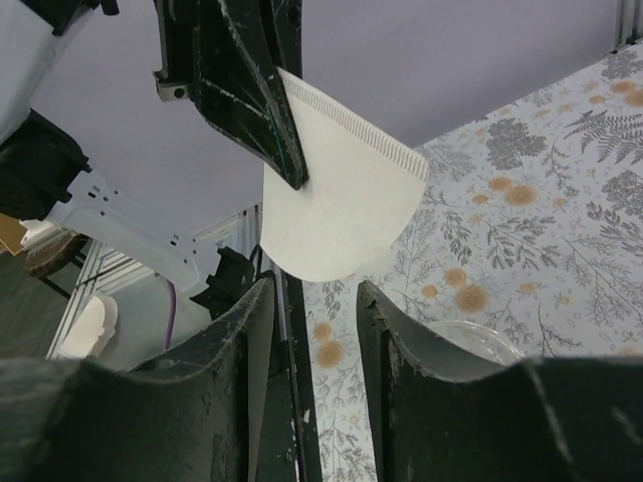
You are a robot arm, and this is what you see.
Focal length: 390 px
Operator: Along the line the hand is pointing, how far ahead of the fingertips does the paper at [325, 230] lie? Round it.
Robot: 5 centimeters.
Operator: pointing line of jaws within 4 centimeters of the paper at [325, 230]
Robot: Yes.
